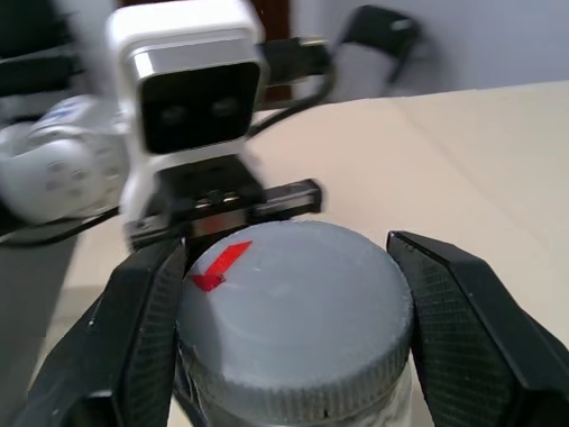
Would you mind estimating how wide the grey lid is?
roughly 1.7 in
